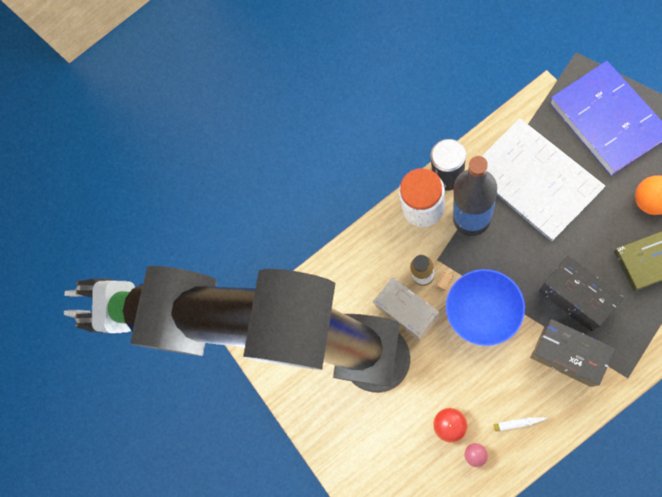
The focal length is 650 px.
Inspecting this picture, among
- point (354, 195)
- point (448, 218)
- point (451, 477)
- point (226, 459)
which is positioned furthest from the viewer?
point (354, 195)

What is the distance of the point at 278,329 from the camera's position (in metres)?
0.776

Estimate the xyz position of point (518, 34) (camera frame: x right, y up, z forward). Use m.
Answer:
(0.619, 0.706, 2.159)

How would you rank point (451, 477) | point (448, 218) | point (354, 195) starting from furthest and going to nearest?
point (354, 195)
point (448, 218)
point (451, 477)

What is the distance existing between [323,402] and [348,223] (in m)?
0.897

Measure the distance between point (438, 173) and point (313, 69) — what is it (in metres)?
1.129

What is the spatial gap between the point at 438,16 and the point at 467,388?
56.71 inches

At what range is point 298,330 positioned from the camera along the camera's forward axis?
0.778 m

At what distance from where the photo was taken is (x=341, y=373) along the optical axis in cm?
108.4

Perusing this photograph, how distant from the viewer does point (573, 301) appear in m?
1.180

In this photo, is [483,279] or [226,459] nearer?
[483,279]

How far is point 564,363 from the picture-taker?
3.812 feet

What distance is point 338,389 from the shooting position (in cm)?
129.7

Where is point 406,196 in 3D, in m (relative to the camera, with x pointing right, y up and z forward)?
(0.143, 0.098, 1.238)

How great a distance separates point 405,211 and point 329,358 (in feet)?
1.529

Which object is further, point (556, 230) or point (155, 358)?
point (155, 358)

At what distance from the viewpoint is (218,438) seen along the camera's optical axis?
2008 mm

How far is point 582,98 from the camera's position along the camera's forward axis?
1.326 m

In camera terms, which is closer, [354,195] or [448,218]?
[448,218]

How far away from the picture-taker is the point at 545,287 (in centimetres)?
121.3

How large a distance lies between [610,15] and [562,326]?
1.389 meters

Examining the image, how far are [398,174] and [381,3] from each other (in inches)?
24.94

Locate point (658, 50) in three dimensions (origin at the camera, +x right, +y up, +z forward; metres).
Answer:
(1.033, 0.626, 2.064)
